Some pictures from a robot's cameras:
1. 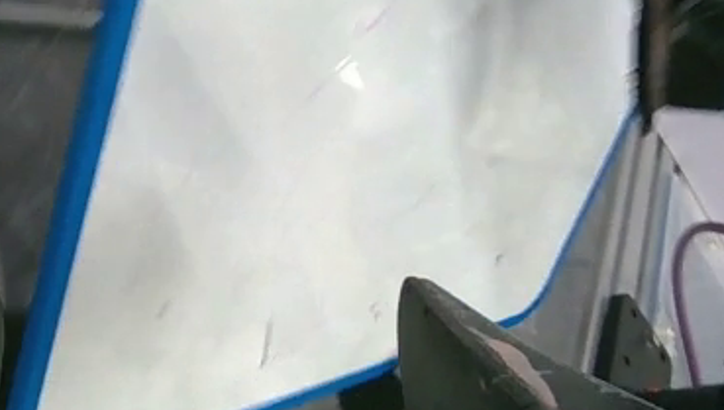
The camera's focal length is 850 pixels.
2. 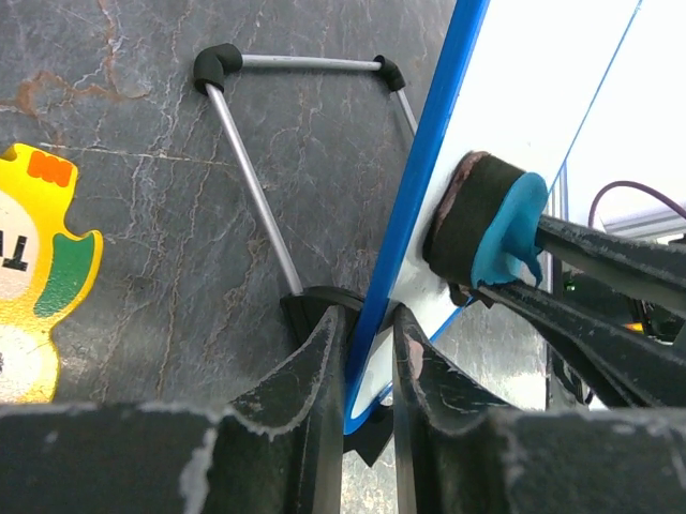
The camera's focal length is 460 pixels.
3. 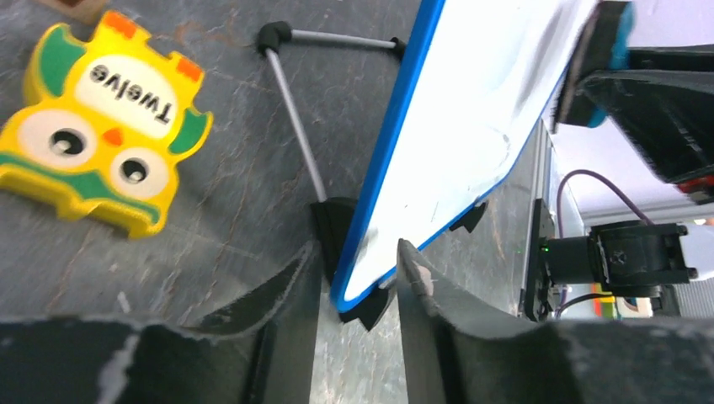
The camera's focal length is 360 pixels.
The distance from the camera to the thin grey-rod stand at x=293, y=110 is 202 millimeters.
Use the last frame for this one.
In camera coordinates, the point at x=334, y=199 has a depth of 202 millimeters.
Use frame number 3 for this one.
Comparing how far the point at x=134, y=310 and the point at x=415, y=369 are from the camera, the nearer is the point at x=415, y=369.
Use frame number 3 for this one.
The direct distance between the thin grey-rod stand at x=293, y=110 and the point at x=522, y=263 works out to 370 millimeters.
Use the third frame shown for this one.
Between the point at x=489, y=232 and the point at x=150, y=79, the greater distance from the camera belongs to the point at x=489, y=232.
